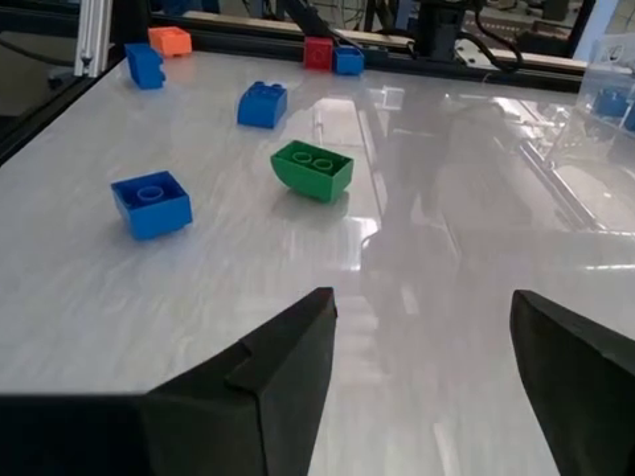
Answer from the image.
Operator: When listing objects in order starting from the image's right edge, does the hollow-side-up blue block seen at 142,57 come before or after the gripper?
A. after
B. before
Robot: A. after
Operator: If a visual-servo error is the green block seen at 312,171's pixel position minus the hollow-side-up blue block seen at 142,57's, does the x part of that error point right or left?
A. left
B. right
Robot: B. right
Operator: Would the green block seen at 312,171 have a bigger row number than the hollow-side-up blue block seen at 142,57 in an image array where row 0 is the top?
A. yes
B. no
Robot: A. yes
